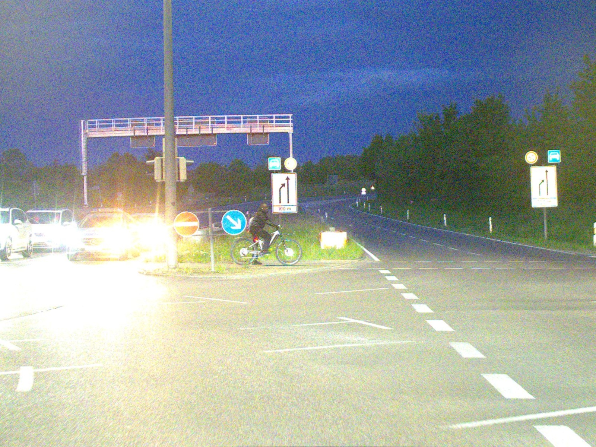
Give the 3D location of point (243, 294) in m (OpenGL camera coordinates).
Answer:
(-1.00, -1.29, -23.61)

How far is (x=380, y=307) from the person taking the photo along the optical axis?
66.9 ft

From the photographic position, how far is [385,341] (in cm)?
1526

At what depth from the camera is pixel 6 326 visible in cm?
1690

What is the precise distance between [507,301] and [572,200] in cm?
5562

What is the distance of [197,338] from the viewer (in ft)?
51.0

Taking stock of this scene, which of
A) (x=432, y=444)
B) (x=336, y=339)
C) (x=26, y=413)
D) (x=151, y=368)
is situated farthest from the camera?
(x=336, y=339)

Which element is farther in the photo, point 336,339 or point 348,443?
point 336,339

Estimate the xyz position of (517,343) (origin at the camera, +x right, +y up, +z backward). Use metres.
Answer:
(2.59, -1.40, -15.01)

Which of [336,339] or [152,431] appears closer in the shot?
[152,431]

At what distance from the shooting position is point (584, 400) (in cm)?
1047

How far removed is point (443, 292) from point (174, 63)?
1193 cm

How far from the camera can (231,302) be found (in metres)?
21.7

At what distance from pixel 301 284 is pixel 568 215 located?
47682 mm

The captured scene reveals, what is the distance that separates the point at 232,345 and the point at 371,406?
4716 millimetres

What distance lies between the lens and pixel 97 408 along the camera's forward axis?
9895 millimetres

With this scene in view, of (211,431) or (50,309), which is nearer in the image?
(211,431)

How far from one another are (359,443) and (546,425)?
166 centimetres

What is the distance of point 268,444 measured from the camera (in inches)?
331

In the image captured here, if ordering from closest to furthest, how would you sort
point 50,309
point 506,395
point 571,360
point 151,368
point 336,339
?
point 506,395
point 151,368
point 571,360
point 336,339
point 50,309

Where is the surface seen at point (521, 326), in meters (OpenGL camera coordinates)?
(3.01, -1.38, -17.16)

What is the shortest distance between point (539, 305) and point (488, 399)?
33.9 ft

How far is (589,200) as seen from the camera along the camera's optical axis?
2927 inches
